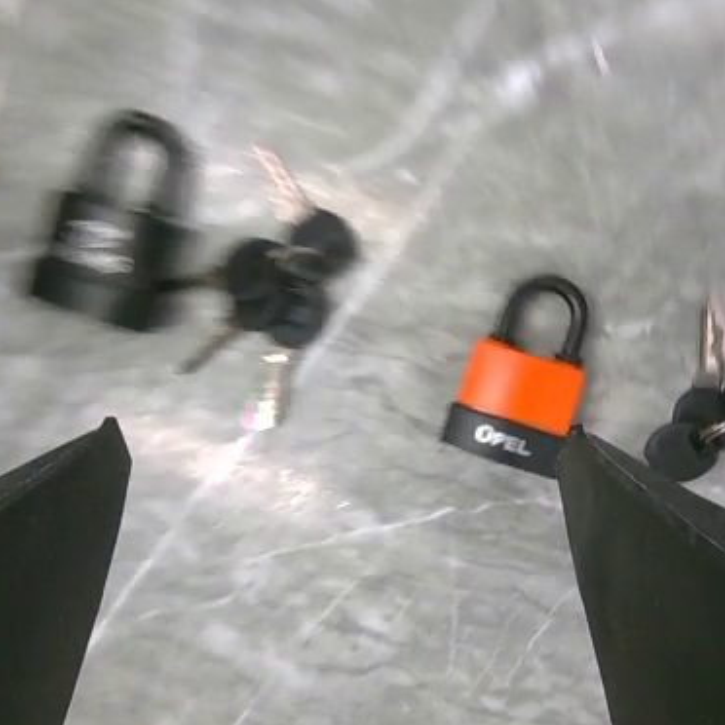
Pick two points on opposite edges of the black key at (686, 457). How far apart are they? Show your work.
Actual size ≈ 2.2 cm
Opposite edges: (658, 429), (702, 473)
Size in pixels = √((702 − 658)² + (473 − 429)²) = 62 px
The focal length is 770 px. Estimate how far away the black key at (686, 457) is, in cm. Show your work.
Distance = focal length × actual size / size in pixels = 770 × 2.2 / 62 = 27.3 cm
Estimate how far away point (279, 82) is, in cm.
31.4
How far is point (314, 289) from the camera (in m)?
0.310
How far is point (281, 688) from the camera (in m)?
0.331
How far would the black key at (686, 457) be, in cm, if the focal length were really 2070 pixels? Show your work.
Distance = focal length × actual size / size in pixels = 2070 × 2.2 / 62 = 73.5 cm
